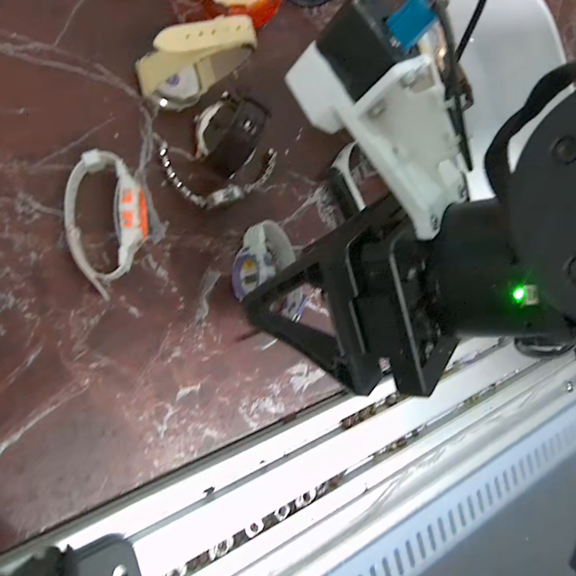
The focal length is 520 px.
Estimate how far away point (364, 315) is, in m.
0.211
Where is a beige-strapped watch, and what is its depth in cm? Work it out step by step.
Pixel: (199, 52)
Edge pixels: (144, 95), (241, 14)
Apparent size = sqrt((241 - 144)**2 + (95 - 14)**2) = 126 px
True size ~ 7.4 cm
Distance from the camera = focal length * true size / apparent size = 520 * 7.4 / 126 = 30.5 cm
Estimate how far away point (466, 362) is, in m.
0.425
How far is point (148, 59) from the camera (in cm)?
30.1
